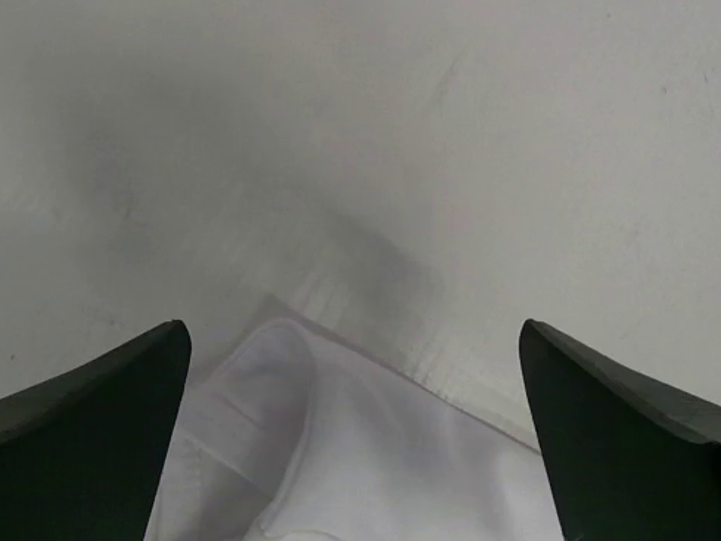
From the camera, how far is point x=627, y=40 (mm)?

about 213 mm

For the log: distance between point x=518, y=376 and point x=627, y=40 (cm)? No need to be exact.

about 13 cm

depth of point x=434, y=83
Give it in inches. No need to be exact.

about 8 in

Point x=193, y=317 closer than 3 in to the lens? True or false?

false

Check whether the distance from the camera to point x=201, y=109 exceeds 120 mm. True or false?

true

